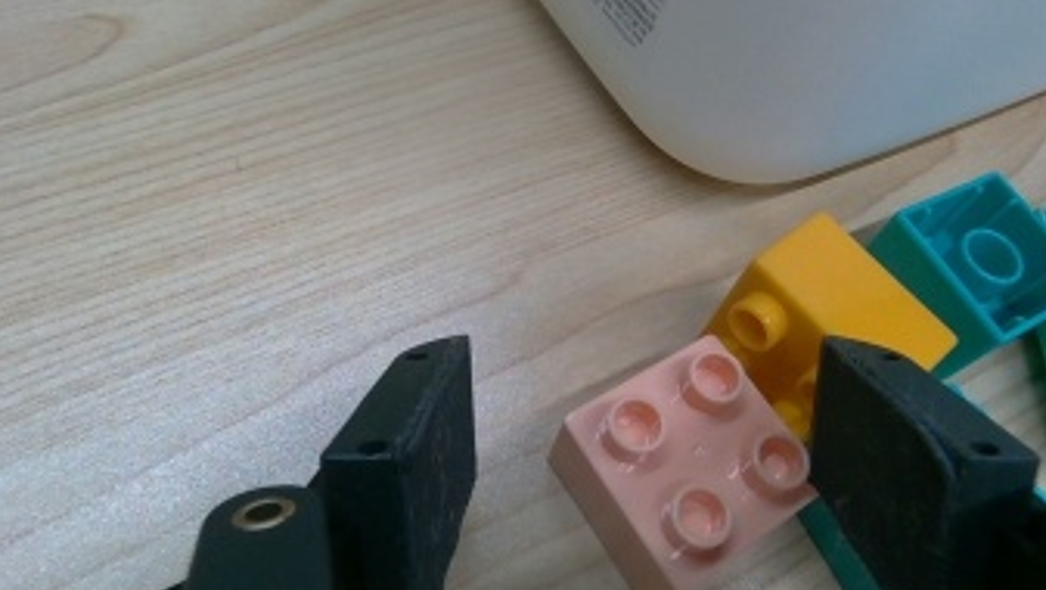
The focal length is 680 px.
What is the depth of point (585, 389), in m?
0.128
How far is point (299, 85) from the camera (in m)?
0.147
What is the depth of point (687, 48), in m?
0.121
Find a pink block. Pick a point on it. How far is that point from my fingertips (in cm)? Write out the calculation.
Where the fingertips would meet: at (635, 396), depth ~ 11.4 cm
Pink block: at (681, 464), depth ~ 10.4 cm
Ahead = object depth - fingertip depth = 10.4 - 11.4 = -1.0 cm
Right of the fingertips ~ 0.6 cm
Down from the fingertips ~ 1.0 cm
Total distance = sqrt(ahead**2 + right**2 + down**2) = sqrt((-1.0)**2 + 0.6**2 + 1.0**2) = 1.5 cm
